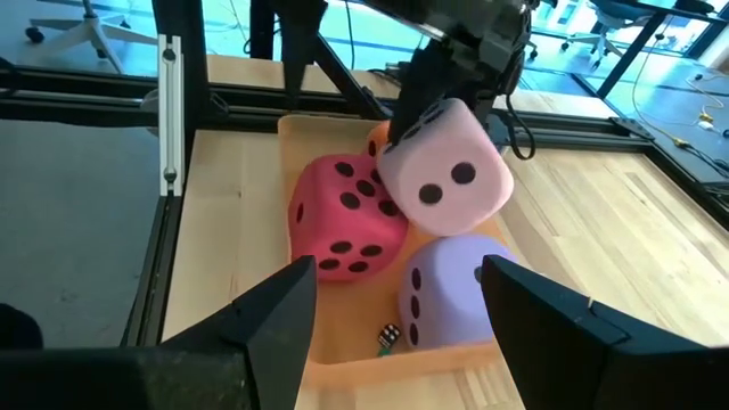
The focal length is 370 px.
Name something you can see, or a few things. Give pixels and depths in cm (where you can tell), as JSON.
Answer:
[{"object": "orange die", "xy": [375, 140]}, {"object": "magenta die", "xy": [343, 220], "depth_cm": 26.2}, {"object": "light pink die", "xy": [444, 171], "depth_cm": 24.7}, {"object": "tray", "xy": [351, 325], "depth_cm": 30.2}, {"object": "purple die", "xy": [450, 288]}]

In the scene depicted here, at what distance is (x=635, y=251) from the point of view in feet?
1.483

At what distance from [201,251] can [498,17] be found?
0.299 m

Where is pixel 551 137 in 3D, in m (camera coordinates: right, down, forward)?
(0.283, -0.105, 0.575)

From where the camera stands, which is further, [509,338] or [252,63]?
[252,63]

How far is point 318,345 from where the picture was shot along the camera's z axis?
0.286 meters

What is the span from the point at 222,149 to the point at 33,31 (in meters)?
2.110

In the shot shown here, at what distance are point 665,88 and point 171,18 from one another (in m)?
4.517

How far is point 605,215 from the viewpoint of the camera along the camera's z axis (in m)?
0.488

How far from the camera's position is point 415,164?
0.820 feet

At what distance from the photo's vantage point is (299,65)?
0.248m

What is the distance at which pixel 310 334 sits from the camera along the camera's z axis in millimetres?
94

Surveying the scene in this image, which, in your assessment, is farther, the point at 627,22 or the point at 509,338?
the point at 627,22

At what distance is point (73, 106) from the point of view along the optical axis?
373 mm

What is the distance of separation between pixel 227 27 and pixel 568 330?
2861 mm

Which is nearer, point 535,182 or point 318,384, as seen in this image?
point 318,384

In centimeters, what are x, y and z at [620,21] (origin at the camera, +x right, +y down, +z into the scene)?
(205.5, -151.4, 299.7)

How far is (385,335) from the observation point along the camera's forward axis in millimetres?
295
